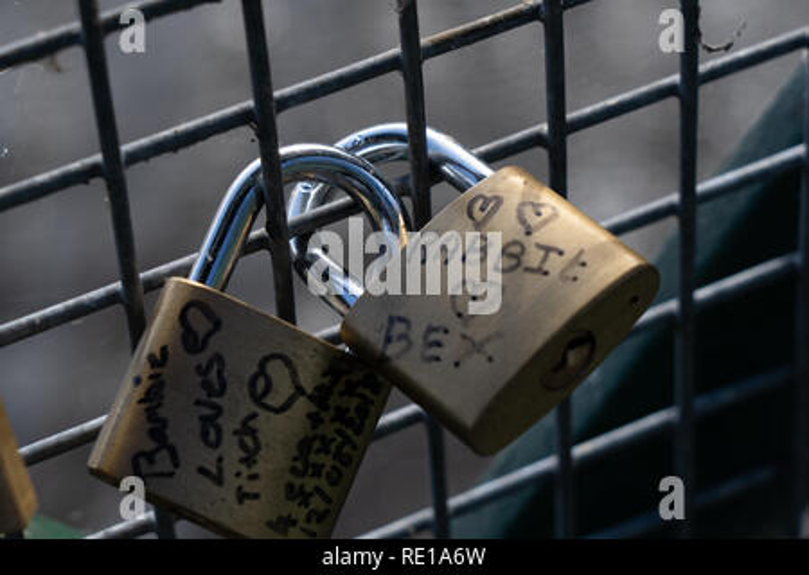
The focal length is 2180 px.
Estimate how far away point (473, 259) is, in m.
0.351
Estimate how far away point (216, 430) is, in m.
0.353
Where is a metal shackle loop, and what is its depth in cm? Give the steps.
Position in the image: (297, 171)
Opposite edges: (205, 238), (385, 184)
Size in pixels = √((385 − 205)² + (238 − 184)²) = 188 px
True size ≈ 3.1 cm
Depth = focal length × true size ÷ size in pixels = 2180 × 3.1 ÷ 188 = 35.9 cm
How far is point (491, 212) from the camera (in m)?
0.352
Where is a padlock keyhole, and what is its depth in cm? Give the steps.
Position in the image: (572, 360)
Opposite edges: (551, 389), (592, 335)
Size in pixels = √((592 − 551)² + (389 − 335)²) = 68 px
True size ≈ 1.1 cm
Depth = focal length × true size ÷ size in pixels = 2180 × 1.1 ÷ 68 = 35.3 cm
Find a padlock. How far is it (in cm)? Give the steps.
Position in the image: (247, 383)
Opposite edges: (207, 523), (319, 146)
Size in pixels = √((319 − 207)² + (523 − 146)²) = 393 px
True size ≈ 6.4 cm
Depth = focal length × true size ÷ size in pixels = 2180 × 6.4 ÷ 393 = 35.5 cm
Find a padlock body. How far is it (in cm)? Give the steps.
Position in the image: (525, 326)
Opposite edges: (400, 387), (612, 236)
Size in pixels = √((612 − 400)² + (387 − 236)²) = 260 px
True size ≈ 4.1 cm
Depth = focal length × true size ÷ size in pixels = 2180 × 4.1 ÷ 260 = 34.4 cm
